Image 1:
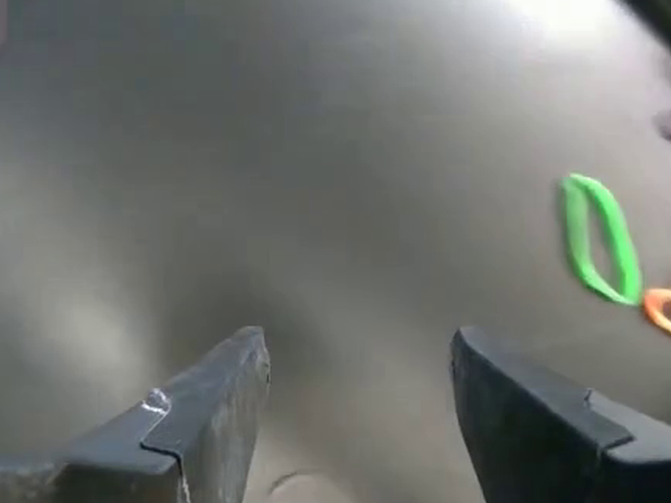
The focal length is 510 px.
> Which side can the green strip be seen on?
right
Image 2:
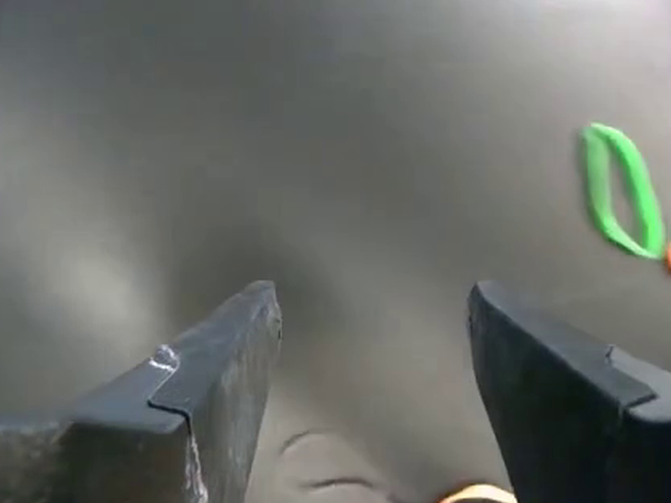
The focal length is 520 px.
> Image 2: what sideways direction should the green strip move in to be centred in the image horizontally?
left
